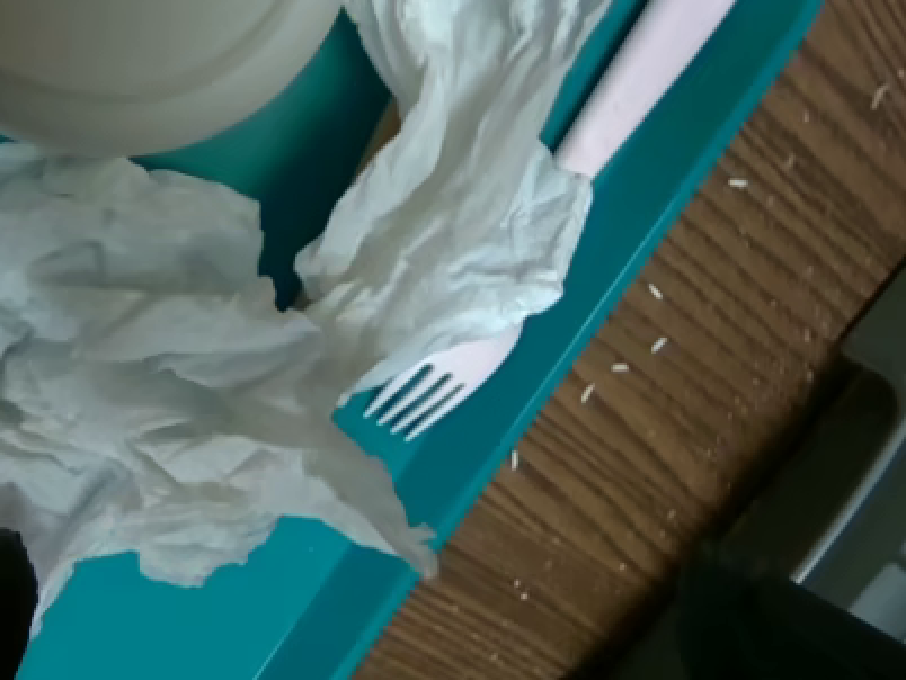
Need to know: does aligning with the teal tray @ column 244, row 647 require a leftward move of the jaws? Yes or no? yes
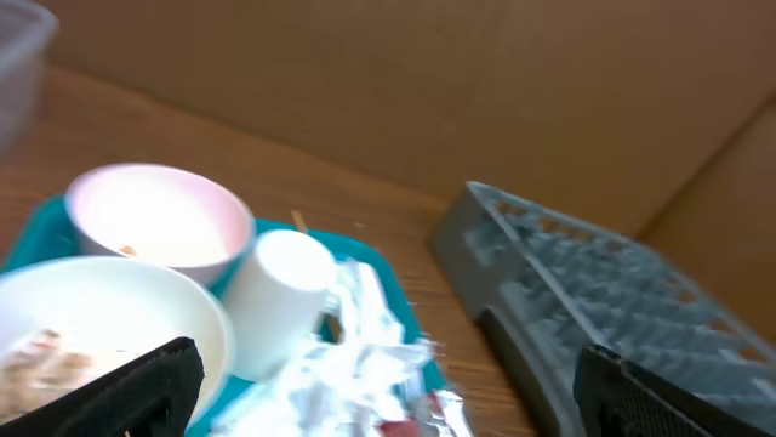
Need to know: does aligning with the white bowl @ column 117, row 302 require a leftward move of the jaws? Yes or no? yes
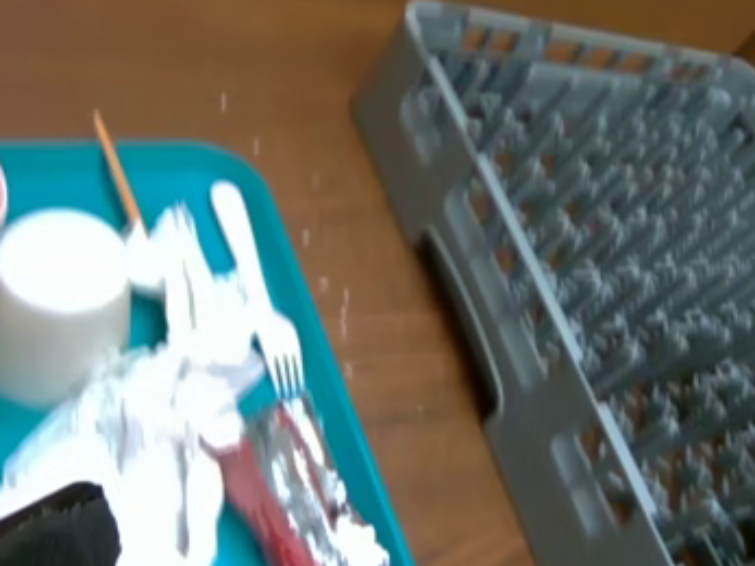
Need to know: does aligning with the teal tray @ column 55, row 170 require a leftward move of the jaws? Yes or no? yes
